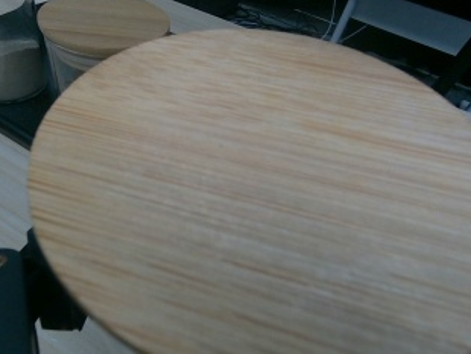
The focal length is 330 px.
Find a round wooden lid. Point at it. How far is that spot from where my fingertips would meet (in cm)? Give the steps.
Where the fingertips would meet: pixel (221, 196), depth: about 11.2 cm
Round wooden lid: pixel (96, 23), depth: about 16.5 cm
Forward = object depth - fingertip depth = 16.5 - 11.2 = 5.3 cm
Right of the fingertips: about -5.9 cm
Down from the fingertips: about -8.3 cm
Distance = sqrt(forward^2 + right^2 + down^2) = sqrt(5.3^2 + (-5.9)^2 + (-8.3)^2) = 11.5 cm
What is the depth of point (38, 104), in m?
0.247
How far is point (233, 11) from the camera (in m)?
2.099
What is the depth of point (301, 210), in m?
0.057
